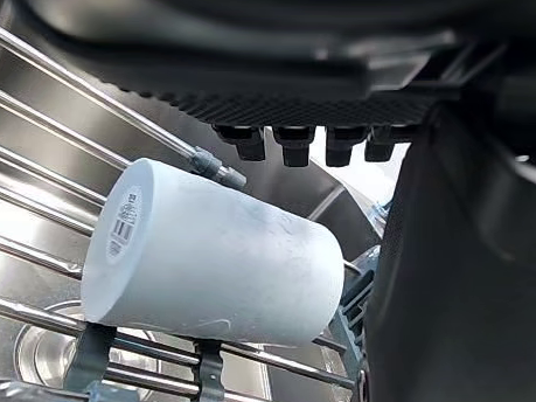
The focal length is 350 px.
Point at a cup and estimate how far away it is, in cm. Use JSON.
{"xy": [210, 261], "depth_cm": 14.3}
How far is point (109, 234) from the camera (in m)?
0.16
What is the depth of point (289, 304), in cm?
16.9
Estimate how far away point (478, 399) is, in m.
0.06
